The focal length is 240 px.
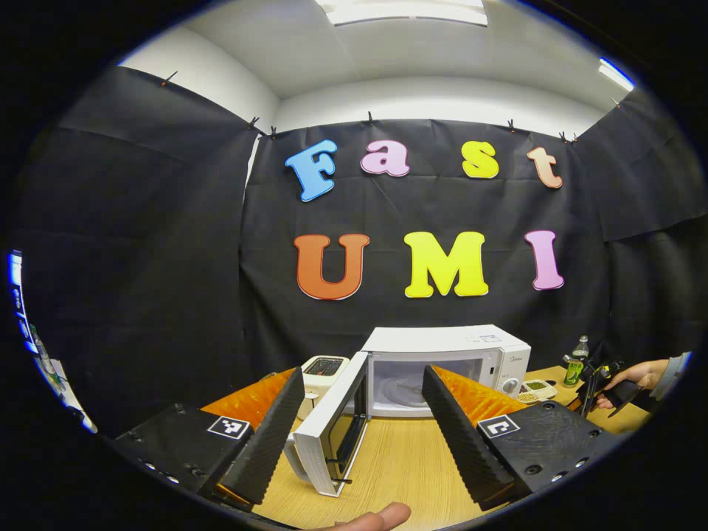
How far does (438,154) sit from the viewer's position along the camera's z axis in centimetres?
93.9

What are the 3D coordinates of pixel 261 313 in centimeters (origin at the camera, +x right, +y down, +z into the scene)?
(-39.4, 22.6, 92.6)

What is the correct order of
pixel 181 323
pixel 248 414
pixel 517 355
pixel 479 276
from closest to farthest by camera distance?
1. pixel 248 414
2. pixel 517 355
3. pixel 181 323
4. pixel 479 276

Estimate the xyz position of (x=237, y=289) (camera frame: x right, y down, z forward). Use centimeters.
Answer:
(-48.9, 11.1, 89.4)

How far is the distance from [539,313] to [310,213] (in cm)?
109.7

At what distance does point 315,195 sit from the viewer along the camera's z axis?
39.35 inches

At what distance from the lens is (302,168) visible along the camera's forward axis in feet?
3.348

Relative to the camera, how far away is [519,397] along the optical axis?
0.458m

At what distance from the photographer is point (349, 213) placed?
38.06 inches

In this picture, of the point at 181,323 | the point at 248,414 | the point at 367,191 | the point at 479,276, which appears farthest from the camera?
the point at 367,191

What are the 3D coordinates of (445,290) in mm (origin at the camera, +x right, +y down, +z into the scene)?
(348, 111, 850)

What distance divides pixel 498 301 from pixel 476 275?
151 millimetres

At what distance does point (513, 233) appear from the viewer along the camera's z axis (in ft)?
2.694

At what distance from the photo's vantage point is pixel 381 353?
471mm

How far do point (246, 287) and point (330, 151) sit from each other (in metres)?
0.809

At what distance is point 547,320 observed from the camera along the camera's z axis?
2.370ft

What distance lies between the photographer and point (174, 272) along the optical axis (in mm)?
672

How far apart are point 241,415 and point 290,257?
2.999 ft

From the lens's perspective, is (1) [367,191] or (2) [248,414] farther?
(1) [367,191]

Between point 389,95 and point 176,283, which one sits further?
point 389,95

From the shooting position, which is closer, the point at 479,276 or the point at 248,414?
the point at 248,414

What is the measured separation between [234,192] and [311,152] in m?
0.428

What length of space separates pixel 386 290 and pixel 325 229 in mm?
377
